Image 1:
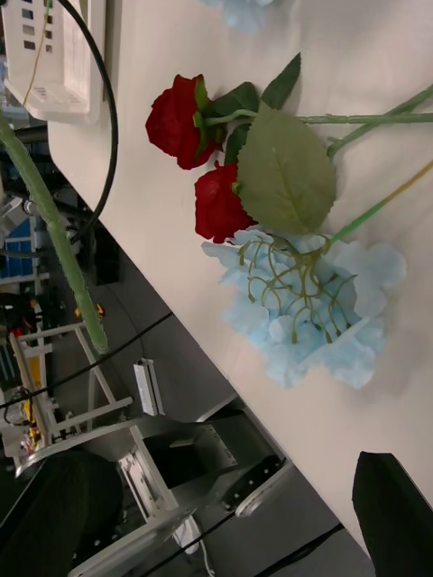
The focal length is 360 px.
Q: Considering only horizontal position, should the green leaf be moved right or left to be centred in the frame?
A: left
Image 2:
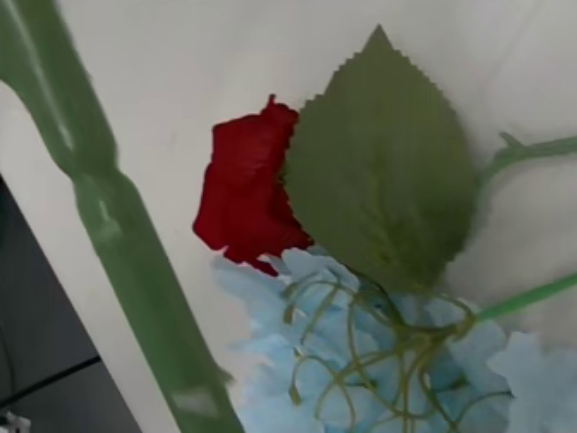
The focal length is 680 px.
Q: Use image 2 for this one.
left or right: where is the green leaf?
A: right
